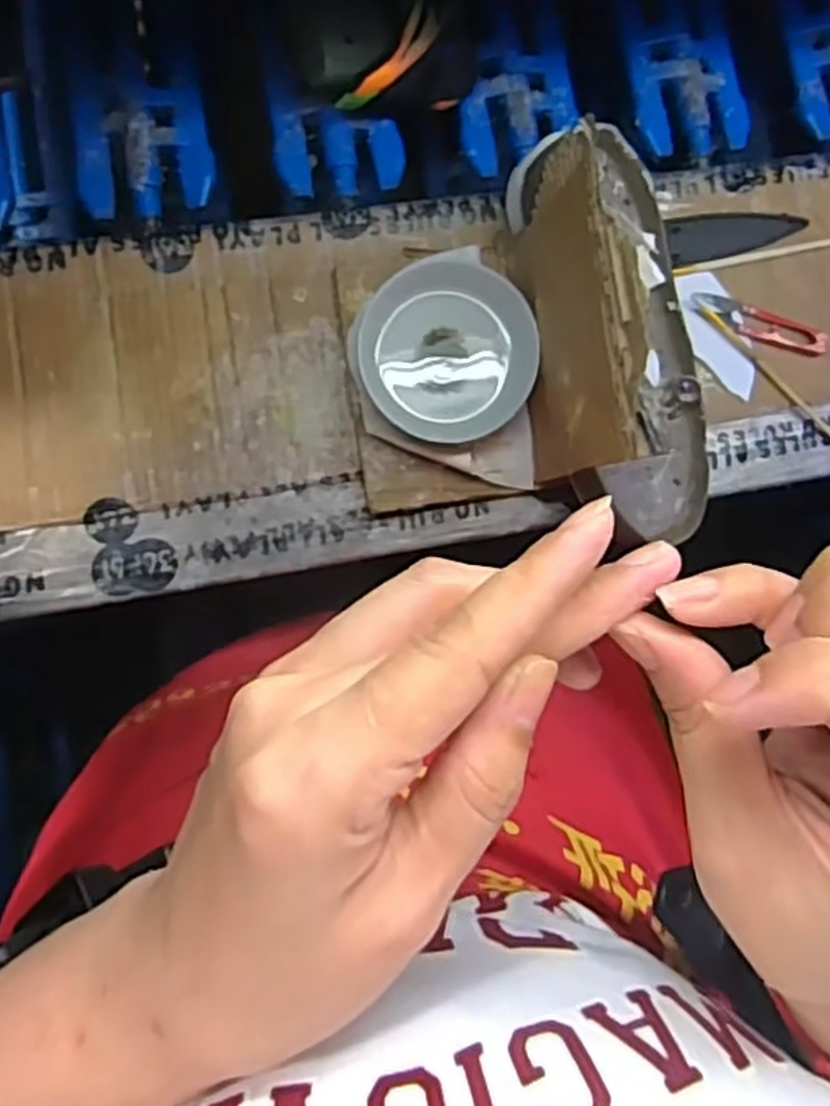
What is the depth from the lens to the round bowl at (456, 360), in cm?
54.8
